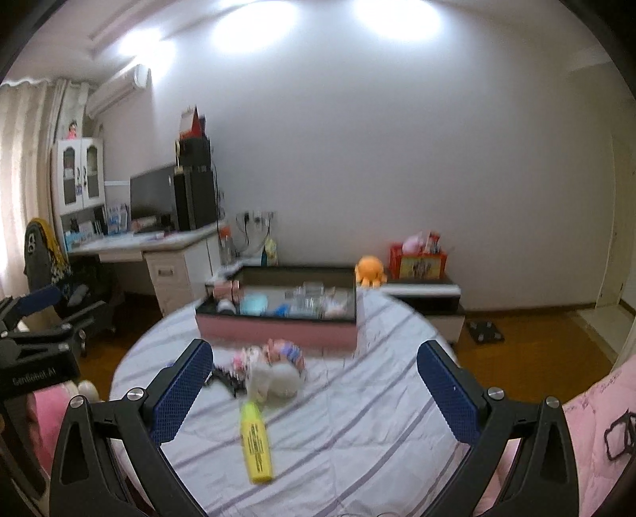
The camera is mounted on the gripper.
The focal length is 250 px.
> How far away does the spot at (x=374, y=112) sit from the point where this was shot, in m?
The spot at (x=374, y=112) sits about 1.23 metres away.
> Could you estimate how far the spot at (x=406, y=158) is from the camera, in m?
Depth: 1.30 metres.
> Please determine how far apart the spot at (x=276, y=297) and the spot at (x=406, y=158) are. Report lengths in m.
Close to 1.26 metres.
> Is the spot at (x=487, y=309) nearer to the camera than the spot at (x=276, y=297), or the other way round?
the spot at (x=276, y=297)
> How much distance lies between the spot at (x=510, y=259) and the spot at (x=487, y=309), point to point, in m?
I get 0.44 metres.
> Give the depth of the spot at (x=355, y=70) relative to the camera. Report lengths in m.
1.14 metres from the camera.
